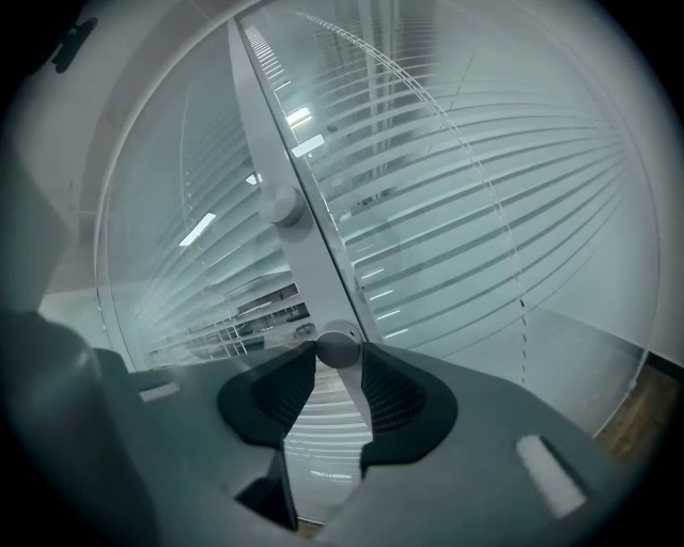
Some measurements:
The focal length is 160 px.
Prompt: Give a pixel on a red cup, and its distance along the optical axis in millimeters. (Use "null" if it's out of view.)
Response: null

